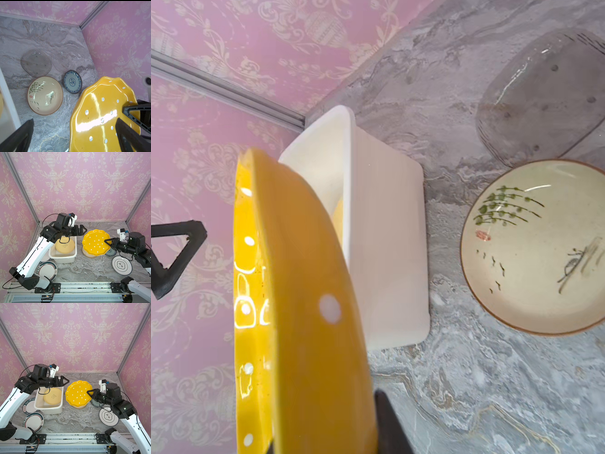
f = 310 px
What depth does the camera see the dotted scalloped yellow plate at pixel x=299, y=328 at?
Approximately 6.2 centimeters
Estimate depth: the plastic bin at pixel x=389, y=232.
Approximately 42.7 centimeters
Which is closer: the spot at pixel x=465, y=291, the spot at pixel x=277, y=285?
The spot at pixel x=277, y=285
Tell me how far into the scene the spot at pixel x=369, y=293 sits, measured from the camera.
Approximately 38.0 centimeters
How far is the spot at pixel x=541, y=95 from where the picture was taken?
Approximately 41.8 centimeters
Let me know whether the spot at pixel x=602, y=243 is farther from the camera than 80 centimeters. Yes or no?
No
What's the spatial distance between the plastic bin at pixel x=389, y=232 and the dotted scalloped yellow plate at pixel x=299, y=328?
Approximately 36.6 centimeters
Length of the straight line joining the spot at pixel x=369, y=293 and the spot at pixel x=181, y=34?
Approximately 70.1 centimeters
